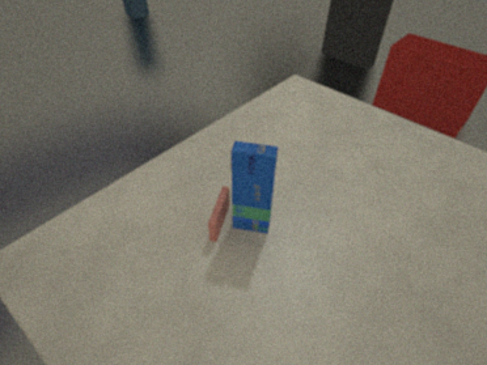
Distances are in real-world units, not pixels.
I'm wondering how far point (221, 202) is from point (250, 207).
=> 0.04m
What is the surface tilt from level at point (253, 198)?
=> 90 degrees
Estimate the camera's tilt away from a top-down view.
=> 45 degrees
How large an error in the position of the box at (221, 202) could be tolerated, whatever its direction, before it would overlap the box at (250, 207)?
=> 0.01m
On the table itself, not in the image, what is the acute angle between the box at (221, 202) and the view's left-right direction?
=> 77 degrees
